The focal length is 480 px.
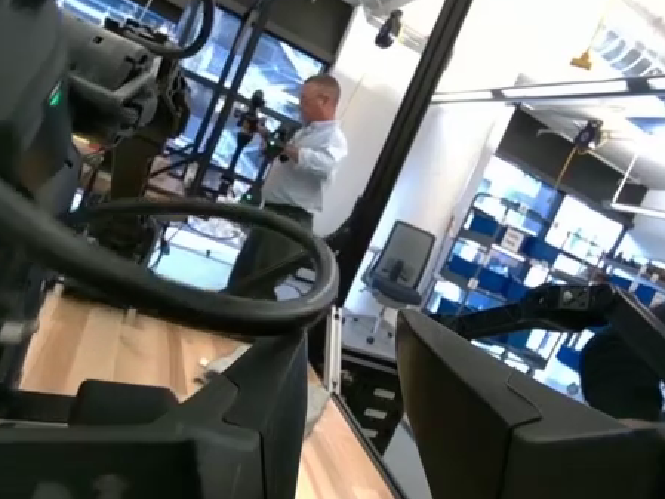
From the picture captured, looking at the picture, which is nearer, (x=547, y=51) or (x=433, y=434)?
(x=433, y=434)

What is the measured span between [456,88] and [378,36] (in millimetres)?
924

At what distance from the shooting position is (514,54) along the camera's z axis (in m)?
3.79

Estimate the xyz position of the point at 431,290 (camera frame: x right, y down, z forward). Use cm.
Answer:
(100.5, 42.4, 497.4)

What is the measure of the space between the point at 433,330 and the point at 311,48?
480.3 cm

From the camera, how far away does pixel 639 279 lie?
5369mm

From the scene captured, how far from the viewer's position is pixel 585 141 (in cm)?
518.4

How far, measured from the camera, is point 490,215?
5.07 metres

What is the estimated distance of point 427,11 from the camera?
422.1 cm

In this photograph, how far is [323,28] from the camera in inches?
177.00

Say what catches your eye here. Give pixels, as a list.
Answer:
- person [301,147]

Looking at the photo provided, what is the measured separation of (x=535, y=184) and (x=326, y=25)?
2.69m

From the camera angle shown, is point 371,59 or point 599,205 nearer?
point 371,59

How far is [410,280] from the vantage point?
14.176ft

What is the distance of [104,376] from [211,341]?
0.757 feet

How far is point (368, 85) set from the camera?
4.40 metres

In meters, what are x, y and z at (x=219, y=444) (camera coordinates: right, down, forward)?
(-0.009, 0.016, 0.039)

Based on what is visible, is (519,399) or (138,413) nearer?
(519,399)
